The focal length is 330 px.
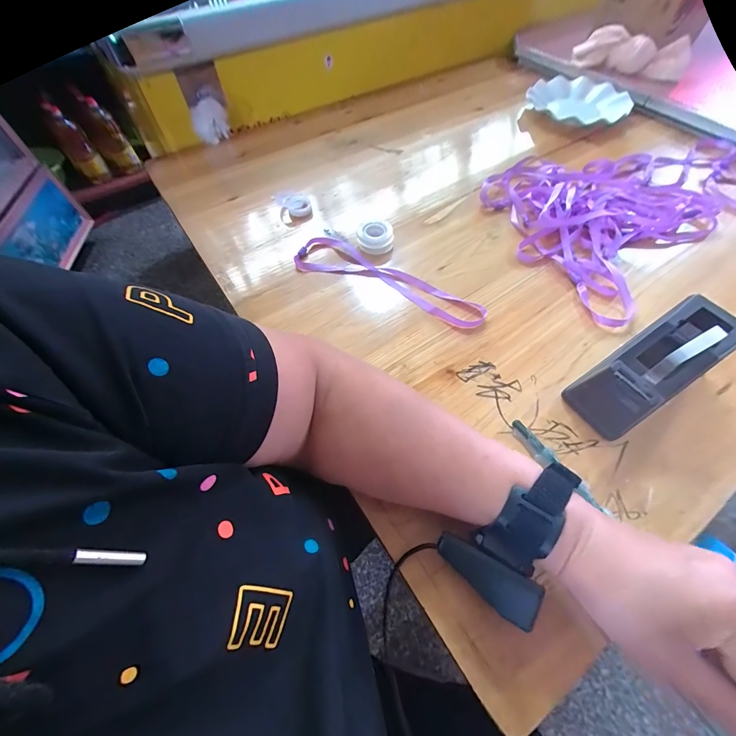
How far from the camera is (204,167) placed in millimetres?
563

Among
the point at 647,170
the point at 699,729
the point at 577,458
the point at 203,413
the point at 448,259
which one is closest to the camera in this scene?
the point at 203,413

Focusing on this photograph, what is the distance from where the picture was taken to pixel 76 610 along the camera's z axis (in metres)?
0.118

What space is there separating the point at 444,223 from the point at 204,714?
1.740ft

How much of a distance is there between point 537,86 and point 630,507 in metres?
0.806

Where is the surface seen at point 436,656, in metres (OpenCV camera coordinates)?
(0.161, 0.677, 0.774)

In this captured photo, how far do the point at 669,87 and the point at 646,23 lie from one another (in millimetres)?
142

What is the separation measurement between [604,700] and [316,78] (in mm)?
1478

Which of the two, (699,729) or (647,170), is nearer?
(647,170)

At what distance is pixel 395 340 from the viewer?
377mm

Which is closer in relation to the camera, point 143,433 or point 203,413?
point 143,433

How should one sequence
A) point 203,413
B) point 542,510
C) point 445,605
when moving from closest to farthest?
point 203,413
point 542,510
point 445,605

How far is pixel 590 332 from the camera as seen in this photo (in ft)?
1.240

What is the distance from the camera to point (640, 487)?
0.958ft

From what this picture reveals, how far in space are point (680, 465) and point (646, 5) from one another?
91.6 cm

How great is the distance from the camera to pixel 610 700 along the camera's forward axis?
74.3 centimetres

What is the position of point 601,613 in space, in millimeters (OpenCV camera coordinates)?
(135, 142, 191)

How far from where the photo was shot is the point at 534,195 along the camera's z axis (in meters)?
0.488

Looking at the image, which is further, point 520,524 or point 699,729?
point 699,729

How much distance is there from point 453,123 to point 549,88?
242 millimetres

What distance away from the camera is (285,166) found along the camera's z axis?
0.571 meters

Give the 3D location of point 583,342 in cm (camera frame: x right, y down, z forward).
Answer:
(24.2, -2.8, 37.1)

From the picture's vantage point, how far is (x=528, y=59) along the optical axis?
2.574 feet
